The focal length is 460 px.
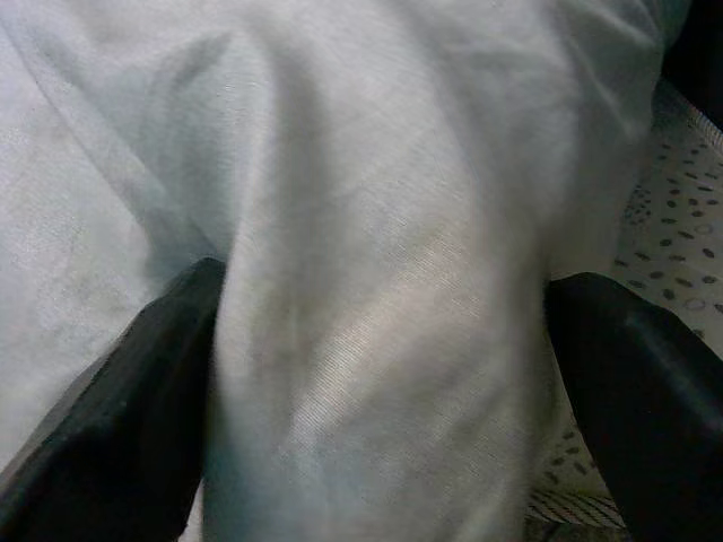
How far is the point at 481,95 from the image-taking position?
3.51 inches

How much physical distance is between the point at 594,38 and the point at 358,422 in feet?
0.383

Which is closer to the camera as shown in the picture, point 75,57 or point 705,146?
point 75,57

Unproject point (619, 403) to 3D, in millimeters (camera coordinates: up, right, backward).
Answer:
(-22, 41, -73)

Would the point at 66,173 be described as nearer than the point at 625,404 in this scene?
No

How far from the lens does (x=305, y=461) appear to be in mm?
67

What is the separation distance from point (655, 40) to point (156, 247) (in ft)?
0.520

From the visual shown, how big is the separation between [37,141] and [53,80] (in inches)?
0.63

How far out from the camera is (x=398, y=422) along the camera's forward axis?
0.067 meters

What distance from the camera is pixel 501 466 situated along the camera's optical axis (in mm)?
70

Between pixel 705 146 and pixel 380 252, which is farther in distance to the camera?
pixel 705 146

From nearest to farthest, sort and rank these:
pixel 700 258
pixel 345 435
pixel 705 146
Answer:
pixel 345 435 < pixel 700 258 < pixel 705 146

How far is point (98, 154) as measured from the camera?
0.085 metres

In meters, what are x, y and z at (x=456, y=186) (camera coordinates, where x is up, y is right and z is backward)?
(0.012, 0.015, -0.071)

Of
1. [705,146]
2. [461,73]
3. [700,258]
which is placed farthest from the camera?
[705,146]

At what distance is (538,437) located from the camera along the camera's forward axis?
74 millimetres

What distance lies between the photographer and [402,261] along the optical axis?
70 millimetres

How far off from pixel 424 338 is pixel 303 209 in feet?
0.087

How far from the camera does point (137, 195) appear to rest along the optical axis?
0.085m

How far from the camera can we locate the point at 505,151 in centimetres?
8.5

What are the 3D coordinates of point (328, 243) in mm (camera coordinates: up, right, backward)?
(4, -5, -71)

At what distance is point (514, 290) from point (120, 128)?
73 mm

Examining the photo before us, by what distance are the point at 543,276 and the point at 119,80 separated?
8.4cm
